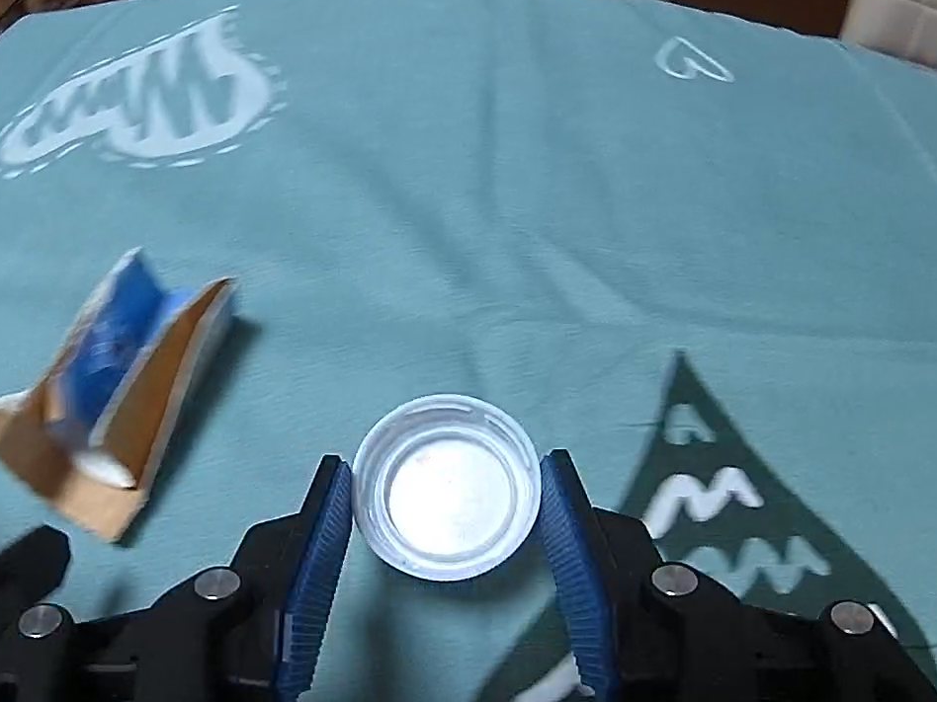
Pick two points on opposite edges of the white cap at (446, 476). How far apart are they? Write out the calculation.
Real span ~ 4.0 cm
Edges: (446, 394), (446, 580)
Span in pixels = 580 - 394 = 186 px
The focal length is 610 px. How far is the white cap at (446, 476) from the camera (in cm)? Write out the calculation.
Depth = focal length * real span / span in pixels = 610 * 4.0 / 186 = 13.1 cm
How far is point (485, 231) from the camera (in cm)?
20.9
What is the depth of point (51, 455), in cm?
14.1
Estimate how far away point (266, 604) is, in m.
0.075
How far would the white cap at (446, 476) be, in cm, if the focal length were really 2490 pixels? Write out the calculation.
Depth = focal length * real span / span in pixels = 2490 * 4.0 / 186 = 53.5 cm
